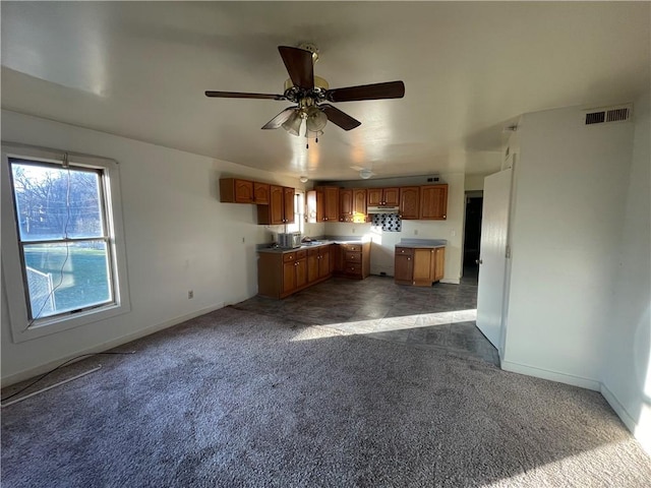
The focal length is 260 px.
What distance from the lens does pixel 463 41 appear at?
1.41 metres

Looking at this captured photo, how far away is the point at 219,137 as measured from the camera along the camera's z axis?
3086 mm

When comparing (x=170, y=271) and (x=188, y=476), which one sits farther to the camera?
(x=170, y=271)

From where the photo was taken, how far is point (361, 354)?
291 centimetres

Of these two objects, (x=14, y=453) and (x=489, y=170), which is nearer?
(x=14, y=453)

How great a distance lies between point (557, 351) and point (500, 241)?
114 centimetres

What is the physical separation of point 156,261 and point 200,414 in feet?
7.23

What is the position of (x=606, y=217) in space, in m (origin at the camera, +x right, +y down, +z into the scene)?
(2.33, -0.22, 2.19)

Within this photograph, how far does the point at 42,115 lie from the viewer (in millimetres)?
2412

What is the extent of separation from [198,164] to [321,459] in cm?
392

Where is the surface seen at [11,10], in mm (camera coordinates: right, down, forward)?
(-1413, -1051, 1187)

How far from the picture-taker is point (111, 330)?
10.0 feet

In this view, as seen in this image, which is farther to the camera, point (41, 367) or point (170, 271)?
point (170, 271)

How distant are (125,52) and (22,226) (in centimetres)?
214

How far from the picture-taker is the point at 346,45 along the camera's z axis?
1.45 m

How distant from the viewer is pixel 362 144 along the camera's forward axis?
3.37 metres

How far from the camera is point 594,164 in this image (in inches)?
86.3

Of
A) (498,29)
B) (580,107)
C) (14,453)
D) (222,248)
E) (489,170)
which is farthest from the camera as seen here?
(489,170)

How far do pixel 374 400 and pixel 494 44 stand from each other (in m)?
2.55

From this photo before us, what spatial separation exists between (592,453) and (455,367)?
105 cm

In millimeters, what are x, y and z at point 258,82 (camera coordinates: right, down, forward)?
(-470, -1137, 1857)

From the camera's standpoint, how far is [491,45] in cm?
144

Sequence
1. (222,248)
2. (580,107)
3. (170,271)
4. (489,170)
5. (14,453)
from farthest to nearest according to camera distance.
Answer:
(489,170) → (222,248) → (170,271) → (580,107) → (14,453)
